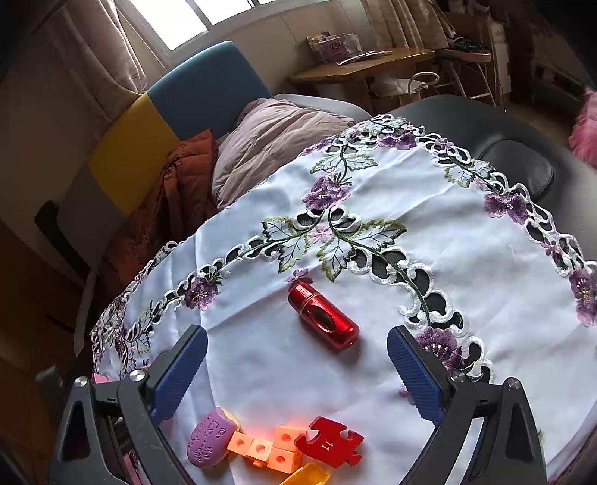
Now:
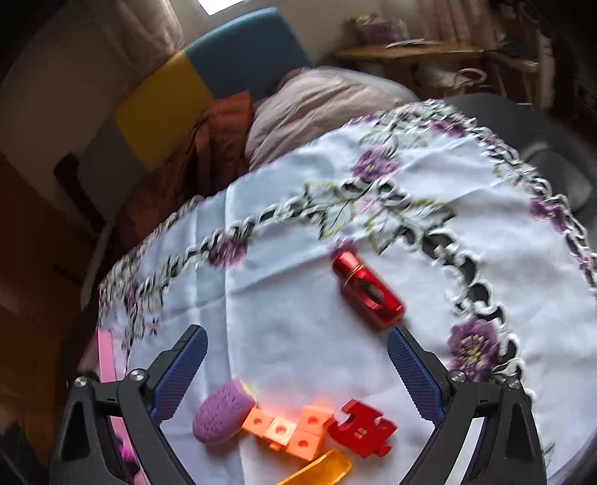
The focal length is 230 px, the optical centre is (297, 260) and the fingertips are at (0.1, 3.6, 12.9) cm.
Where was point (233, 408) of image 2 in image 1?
[218, 433]
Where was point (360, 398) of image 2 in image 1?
[325, 415]
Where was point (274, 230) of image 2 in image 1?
[239, 269]
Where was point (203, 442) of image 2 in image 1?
[198, 466]
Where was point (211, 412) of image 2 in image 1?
[200, 439]
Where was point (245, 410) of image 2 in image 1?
[229, 434]
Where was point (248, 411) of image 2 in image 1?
[231, 434]
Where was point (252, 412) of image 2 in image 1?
[235, 435]
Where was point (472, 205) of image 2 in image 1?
[422, 217]
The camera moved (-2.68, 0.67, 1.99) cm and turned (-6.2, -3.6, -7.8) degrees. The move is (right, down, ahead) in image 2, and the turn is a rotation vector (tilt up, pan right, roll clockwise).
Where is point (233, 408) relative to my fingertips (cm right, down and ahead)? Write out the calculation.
In image 1: (218, 433)
Lens distortion: too large to triangulate
Estimated depth ~ 14.8 cm
Right of the camera ~ -5.0 cm
Down from the camera ~ 11.5 cm
From the fingertips = (right, down, depth) - fingertips = (-5.0, 11.5, 14.8) - (0.1, 3.6, 12.9) = (-5.1, 7.9, 1.9) cm
If I closed now, would that point be between the fingertips? no
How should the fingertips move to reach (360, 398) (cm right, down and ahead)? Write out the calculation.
In image 1: (325, 415)
Lens distortion: too large to triangulate
Estimated depth ~ 14.0 cm
Right of the camera ~ 4.6 cm
Down from the camera ~ 9.9 cm
From the fingertips = (right, down, depth) - fingertips = (4.6, 9.9, 14.0) - (0.1, 3.6, 12.9) = (4.5, 6.3, 1.1) cm
If I closed now, would that point be between the fingertips? no
